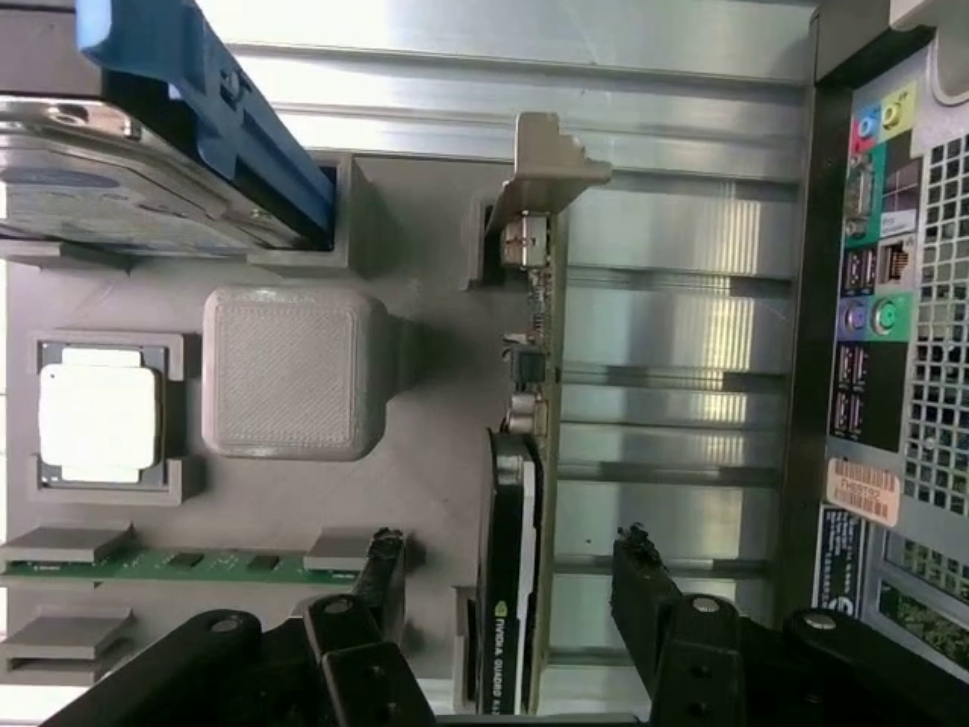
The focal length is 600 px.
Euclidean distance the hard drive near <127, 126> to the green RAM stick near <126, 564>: 0.18 m
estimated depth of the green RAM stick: 0.22 m
